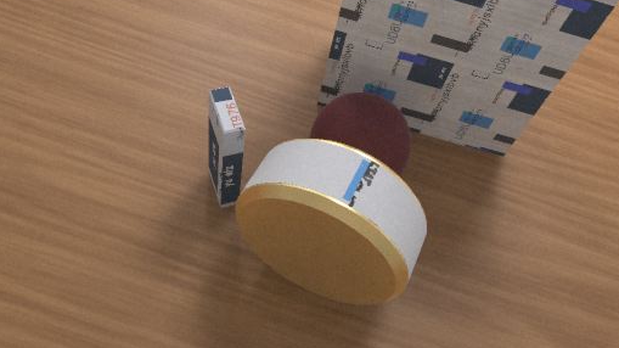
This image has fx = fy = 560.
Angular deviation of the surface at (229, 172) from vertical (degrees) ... 0
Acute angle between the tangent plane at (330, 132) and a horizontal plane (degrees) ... 51
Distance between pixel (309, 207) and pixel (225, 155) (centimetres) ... 6
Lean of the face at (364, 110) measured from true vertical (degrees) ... 82
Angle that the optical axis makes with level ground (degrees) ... 57
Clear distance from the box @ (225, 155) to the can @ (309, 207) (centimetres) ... 1
